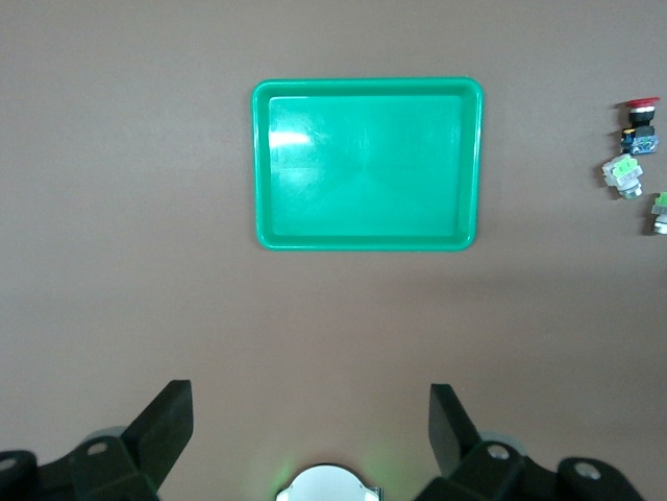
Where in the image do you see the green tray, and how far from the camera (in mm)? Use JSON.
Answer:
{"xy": [367, 243], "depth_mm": 634}

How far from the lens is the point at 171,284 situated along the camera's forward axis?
677 millimetres

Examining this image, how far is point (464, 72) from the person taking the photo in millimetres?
595

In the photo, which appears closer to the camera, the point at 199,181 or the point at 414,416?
the point at 199,181

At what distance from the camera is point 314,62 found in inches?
23.58

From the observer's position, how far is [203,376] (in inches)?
27.94

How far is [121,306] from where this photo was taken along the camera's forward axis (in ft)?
2.25

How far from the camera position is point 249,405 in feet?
2.36

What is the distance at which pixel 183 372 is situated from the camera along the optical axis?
0.71 metres

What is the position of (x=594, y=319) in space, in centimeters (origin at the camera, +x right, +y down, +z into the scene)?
(42.9, 10.8, 66.6)

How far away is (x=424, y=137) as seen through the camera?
61.5 cm

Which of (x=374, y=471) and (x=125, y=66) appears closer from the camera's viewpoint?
(x=125, y=66)

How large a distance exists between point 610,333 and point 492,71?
0.47m

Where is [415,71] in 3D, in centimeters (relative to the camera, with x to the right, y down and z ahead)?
(11.7, -27.2, 59.7)

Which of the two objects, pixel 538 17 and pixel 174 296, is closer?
pixel 538 17

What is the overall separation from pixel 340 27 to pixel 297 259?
354 millimetres

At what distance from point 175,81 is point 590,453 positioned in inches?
36.99

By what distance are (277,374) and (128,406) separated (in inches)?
11.14
